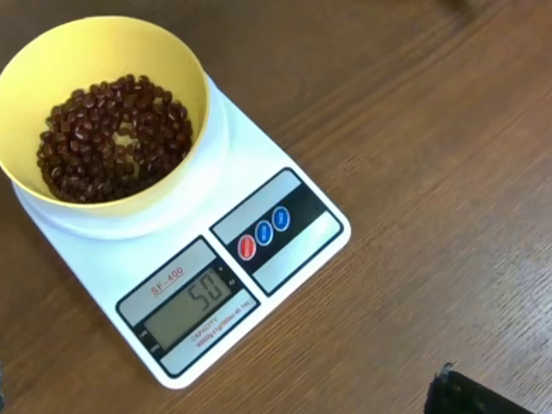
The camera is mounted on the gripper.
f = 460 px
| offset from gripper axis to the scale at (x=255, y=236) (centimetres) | right: 2.2, down: 5.8 |
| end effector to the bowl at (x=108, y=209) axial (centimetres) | 14.5 |
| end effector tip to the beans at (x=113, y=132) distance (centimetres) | 22.0 |
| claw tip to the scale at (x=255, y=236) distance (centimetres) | 19.5 |
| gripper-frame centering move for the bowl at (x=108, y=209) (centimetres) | left: 5.7, down: 2.2 |
